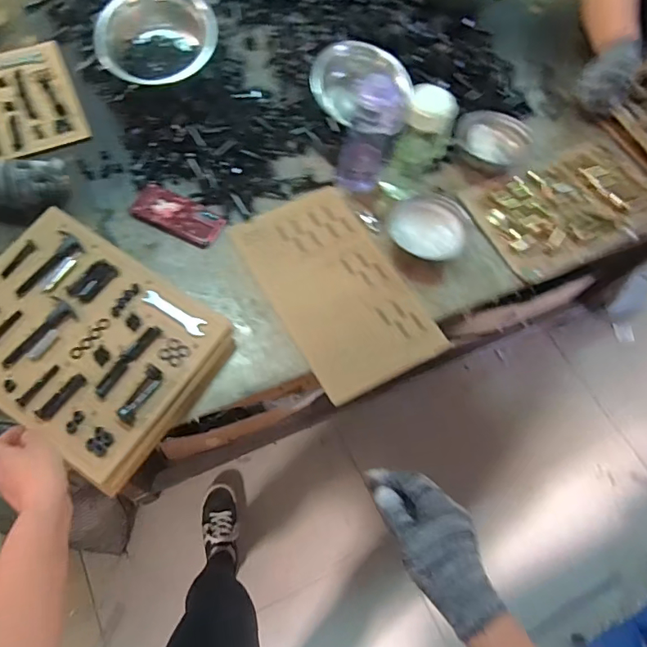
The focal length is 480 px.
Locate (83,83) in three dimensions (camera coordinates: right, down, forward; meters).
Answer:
(-0.544, -0.540, 1.048)

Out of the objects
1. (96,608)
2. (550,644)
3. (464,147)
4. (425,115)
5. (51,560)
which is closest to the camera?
(51,560)

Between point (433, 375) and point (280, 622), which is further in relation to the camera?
point (433, 375)

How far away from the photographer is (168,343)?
72.9 cm

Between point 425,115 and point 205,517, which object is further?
point 205,517

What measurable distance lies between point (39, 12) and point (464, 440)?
5.512 feet

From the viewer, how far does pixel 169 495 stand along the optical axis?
1346 mm

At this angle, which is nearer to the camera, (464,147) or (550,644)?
(464,147)

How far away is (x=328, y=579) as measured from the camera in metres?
1.295

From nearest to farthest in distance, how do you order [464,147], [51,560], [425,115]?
[51,560], [425,115], [464,147]

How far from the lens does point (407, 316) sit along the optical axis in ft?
2.812

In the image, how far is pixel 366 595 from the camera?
1.325 metres

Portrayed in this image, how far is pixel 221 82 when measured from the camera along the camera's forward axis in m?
1.034

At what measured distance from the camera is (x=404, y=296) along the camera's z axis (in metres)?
0.878

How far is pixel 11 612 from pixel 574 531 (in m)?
1.614

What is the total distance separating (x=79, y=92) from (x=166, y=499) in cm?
107.9

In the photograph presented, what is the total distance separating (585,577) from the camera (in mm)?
1493

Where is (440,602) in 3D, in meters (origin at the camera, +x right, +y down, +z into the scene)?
(0.099, 0.243, 0.420)

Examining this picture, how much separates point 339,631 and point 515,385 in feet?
3.086

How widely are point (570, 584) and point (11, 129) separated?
1.887 metres

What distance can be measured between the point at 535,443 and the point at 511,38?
1191mm

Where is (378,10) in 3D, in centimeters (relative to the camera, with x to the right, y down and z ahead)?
(12.1, -74.2, 120.3)

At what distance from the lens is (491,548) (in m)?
1.503
